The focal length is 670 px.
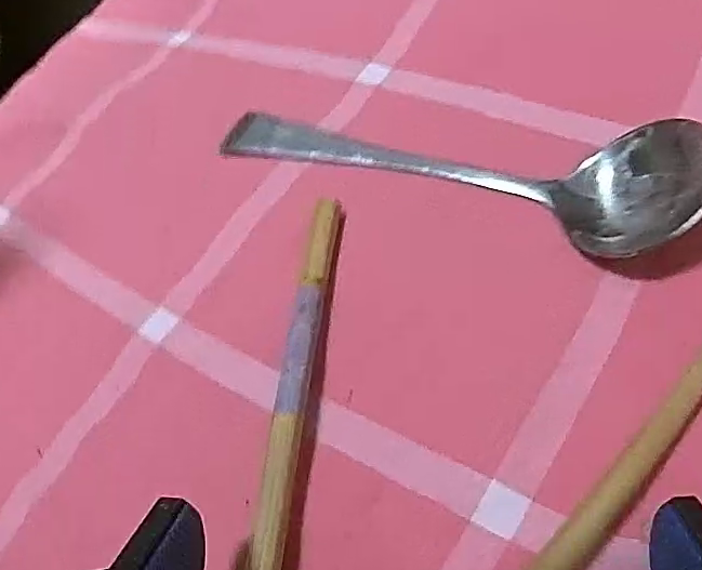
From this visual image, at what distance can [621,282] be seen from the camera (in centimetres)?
14.8

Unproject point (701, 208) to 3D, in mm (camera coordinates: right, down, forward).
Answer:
(76, -18, 131)

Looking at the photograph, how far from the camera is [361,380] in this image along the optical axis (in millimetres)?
151

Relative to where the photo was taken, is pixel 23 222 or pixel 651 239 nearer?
pixel 651 239

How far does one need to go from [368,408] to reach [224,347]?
43 mm

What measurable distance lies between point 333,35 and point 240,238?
9.3cm

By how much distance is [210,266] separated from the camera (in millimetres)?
185

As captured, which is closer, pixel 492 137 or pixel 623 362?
pixel 623 362

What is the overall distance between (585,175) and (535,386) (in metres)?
0.058

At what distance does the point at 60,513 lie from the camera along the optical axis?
148mm

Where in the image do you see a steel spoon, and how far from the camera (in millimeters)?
(503,182), 174 millimeters

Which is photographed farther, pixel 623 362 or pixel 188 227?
pixel 188 227

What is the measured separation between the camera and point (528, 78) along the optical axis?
192 millimetres

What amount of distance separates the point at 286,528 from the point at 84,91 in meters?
0.215

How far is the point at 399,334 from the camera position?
156 millimetres

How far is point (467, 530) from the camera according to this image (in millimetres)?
123

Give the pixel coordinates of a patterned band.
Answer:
(296, 353)

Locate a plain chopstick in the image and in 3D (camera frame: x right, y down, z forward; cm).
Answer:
(611, 490), at (4.9, 3.9, 11.6)

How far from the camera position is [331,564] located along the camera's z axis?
12.5cm

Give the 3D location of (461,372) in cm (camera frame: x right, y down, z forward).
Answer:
(2.4, 1.9, 14.6)
